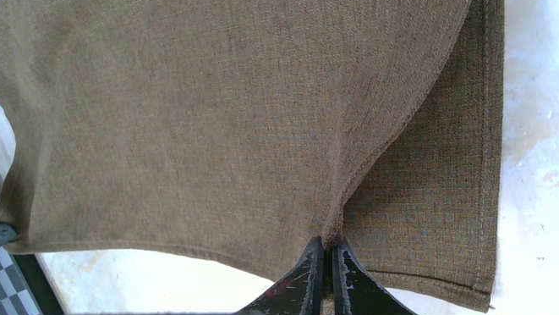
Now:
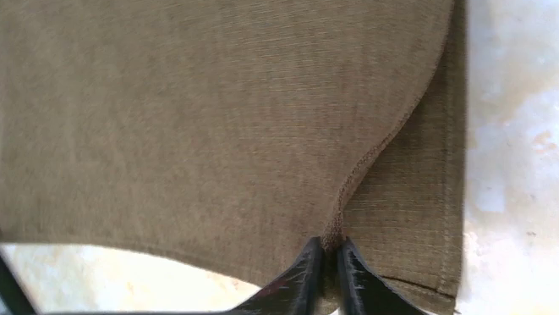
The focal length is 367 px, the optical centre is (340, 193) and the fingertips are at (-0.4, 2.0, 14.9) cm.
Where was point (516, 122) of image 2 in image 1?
[528, 162]
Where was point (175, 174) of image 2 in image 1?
[223, 179]
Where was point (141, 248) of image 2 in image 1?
[184, 250]
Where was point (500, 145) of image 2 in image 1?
[514, 180]
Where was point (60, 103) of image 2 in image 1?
[116, 115]
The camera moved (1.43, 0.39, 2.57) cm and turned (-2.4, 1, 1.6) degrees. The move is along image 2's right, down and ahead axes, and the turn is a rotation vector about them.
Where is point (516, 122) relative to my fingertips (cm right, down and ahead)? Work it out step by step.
In image 1: (528, 162)
Lens distortion: small
Corrected for the turn = (528, 162) rotated by (2.4, -1, -1.6) degrees = (520, 142)
Disparity in y = 142 - 122 = 20 px
Pixels from centre = 142 - 193 = -51 px
Depth = (focal length × move down - pixels from centre × move ahead) / disparity = (367 × 0.39 - (-51) × 2.57) / 20 = (143.13 - (-131.07)) / 20 = 274.2 / 20 = 13.7 cm
Right of the camera = (x - centre x) × depth / focal length = (516 - 340) × 13.7 / 367 = 6.6 cm
Down from the camera = (y - centre y) × depth / focal length = (122 - 193) × 13.7 / 367 = -2.7 cm
Offset = (right, down, depth) - fingertips = (6.6, -2.7, 13.7) - (-0.4, 2.0, 14.9) = (7.0, -4.7, -1.2) cm
Between the fingers? no
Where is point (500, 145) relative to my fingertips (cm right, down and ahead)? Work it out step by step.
In image 1: (514, 180)
Lens distortion: small
Corrected for the turn = (514, 180) rotated by (2.4, -1, -1.6) degrees = (506, 160)
Disparity in y = 160 - 145 = 15 px
Pixels from centre = 160 - 193 = -33 px
Depth = (focal length × move down - pixels from centre × move ahead) / disparity = (367 × 0.39 - (-33) × 2.57) / 15 = (143.13 - (-84.81)) / 15 = 227.94 / 15 = 15.2 cm
Right of the camera = (x - centre x) × depth / focal length = (500 - 340) × 15.2 / 367 = 6.6 cm
Down from the camera = (y - centre y) × depth / focal length = (145 - 193) × 15.2 / 367 = -2.0 cm
Offset = (right, down, depth) - fingertips = (6.6, -2.0, 15.2) - (-0.4, 2.0, 14.9) = (7.0, -4.0, 0.3) cm
Between the fingers? no
